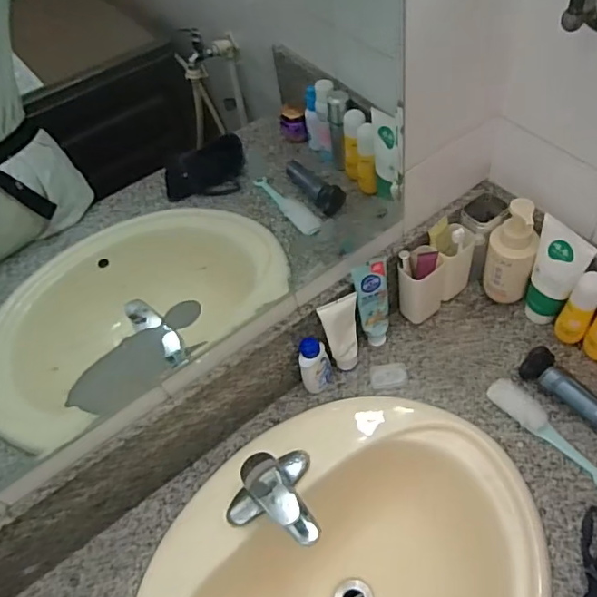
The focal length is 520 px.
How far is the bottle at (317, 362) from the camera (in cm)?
77.3
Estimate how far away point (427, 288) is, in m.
0.816
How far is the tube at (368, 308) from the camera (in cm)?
79.9
